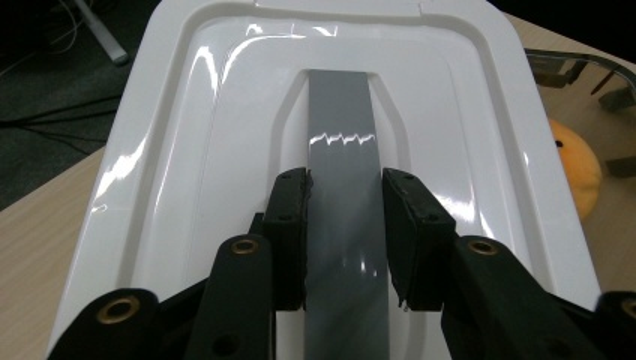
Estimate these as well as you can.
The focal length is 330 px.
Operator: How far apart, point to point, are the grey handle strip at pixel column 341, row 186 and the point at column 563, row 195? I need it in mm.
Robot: My estimate is 69 millimeters.
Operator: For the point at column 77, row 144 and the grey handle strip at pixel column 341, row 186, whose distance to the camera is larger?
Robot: The point at column 77, row 144 lies farther out.
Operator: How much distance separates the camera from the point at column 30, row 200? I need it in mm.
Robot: The depth is 364 millimeters.
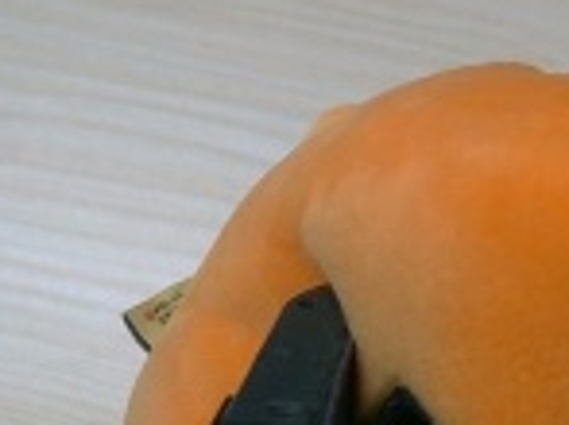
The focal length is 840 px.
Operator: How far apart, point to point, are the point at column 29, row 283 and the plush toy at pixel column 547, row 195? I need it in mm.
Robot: My estimate is 188 millimeters.
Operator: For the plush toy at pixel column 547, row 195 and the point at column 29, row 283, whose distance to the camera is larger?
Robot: The point at column 29, row 283 lies farther out.
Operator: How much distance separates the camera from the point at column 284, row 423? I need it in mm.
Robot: The depth is 71 millimeters.
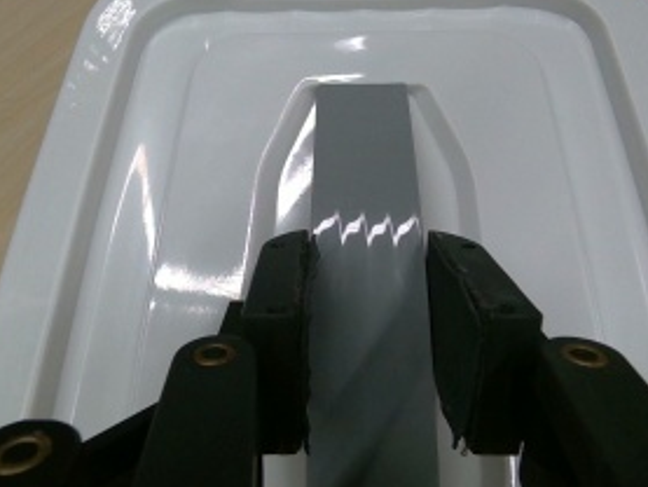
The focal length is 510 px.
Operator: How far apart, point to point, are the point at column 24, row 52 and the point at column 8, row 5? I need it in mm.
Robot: My estimate is 49 millimeters.
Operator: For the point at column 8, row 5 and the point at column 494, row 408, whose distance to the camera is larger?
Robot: The point at column 8, row 5 lies farther out.
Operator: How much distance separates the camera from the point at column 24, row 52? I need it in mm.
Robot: The depth is 334 millimeters.
